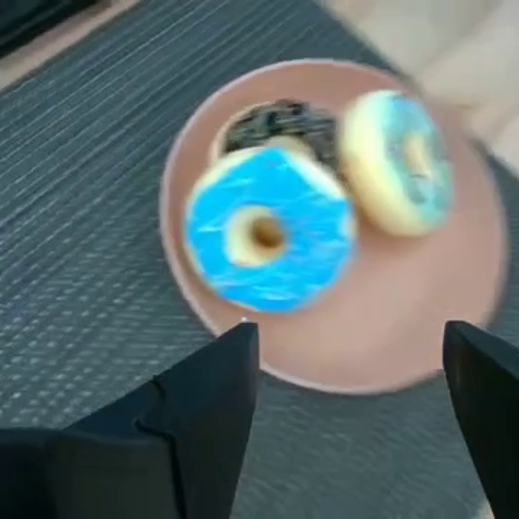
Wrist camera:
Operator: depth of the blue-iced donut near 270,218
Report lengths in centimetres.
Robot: 21
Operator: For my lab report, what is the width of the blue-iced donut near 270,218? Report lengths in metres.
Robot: 0.08
